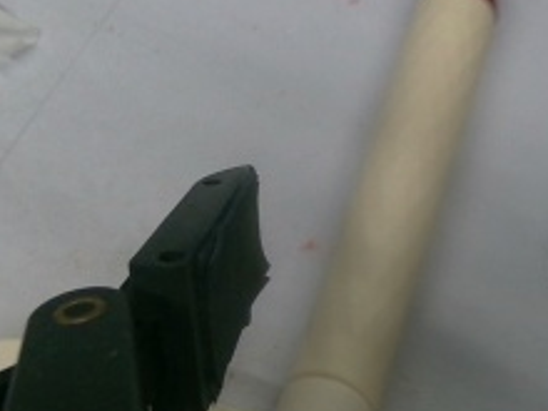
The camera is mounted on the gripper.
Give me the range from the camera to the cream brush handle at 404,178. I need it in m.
0.135 metres
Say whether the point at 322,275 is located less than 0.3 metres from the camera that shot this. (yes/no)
yes
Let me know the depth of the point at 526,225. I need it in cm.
13.6 centimetres
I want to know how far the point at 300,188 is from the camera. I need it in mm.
145 millimetres
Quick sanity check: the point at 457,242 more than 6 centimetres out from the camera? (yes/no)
yes
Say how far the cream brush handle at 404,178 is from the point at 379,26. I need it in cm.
5.5 centimetres
